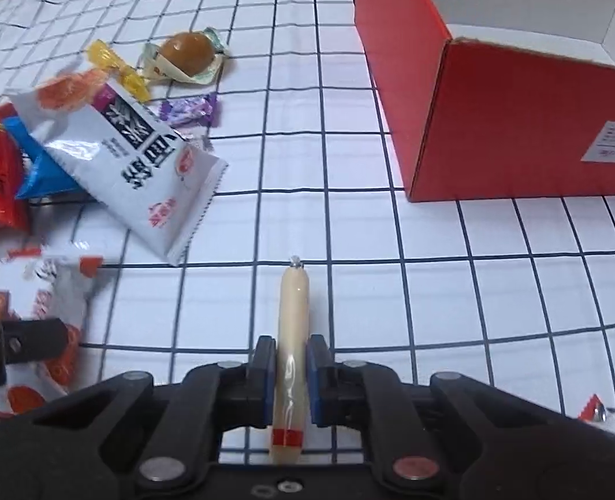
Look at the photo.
Question: Check which of the spot at (310, 38) and the spot at (135, 397) is farther from the camera.
Answer: The spot at (310, 38).

Question: If I'm looking through this camera, how far away is the spot at (499, 410)? Report lengths in centimetres.
Answer: 7.7 centimeters.

Question: distance camera the spot at (582, 92)
Report lengths in centimetres.
Answer: 15.7 centimeters.

Question: Looking at this photo, what's the depth of the spot at (110, 81)? Report lengths in centimetres.
Answer: 19.4 centimeters.

